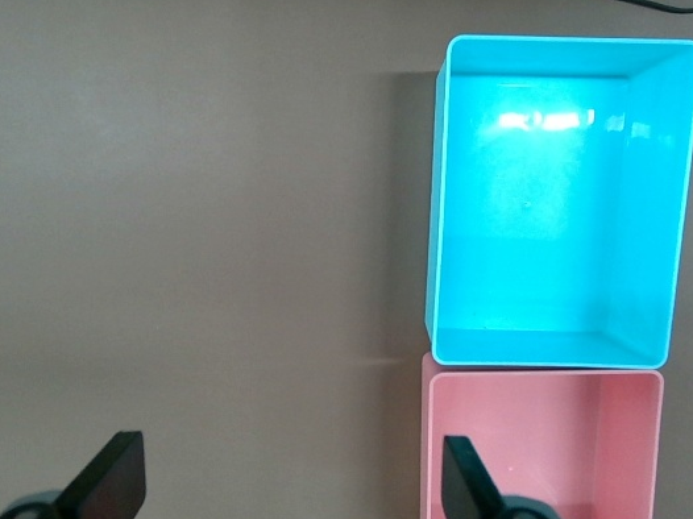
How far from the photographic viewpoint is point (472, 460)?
131mm

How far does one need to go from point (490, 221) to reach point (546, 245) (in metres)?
0.072

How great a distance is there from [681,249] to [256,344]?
0.520 meters

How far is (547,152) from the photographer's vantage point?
23.43 inches

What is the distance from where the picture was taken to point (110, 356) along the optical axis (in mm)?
614

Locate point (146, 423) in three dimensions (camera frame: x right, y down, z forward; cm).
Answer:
(-25.0, 20.5, 62.6)

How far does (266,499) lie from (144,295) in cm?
30.1

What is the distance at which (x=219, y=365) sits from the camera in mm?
618

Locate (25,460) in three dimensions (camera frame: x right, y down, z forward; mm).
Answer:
(-409, 256, 629)

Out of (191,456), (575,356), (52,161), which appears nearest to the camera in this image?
(575,356)

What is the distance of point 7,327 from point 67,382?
10.0cm

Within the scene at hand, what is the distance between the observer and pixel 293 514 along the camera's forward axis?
646mm

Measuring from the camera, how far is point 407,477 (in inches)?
25.27

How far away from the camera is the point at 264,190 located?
59.3 centimetres

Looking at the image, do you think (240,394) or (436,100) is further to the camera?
(240,394)

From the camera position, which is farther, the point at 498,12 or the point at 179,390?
the point at 179,390

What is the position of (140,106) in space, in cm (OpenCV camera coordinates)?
(-23.8, -17.7, 57.8)

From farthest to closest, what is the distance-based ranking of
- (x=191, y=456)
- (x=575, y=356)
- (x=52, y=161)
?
(x=191, y=456)
(x=52, y=161)
(x=575, y=356)

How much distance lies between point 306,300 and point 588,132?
0.381 metres

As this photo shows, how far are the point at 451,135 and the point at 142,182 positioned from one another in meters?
0.363

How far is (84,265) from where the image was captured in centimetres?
60.0

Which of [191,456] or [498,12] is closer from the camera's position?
[498,12]

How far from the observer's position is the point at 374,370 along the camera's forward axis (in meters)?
0.623
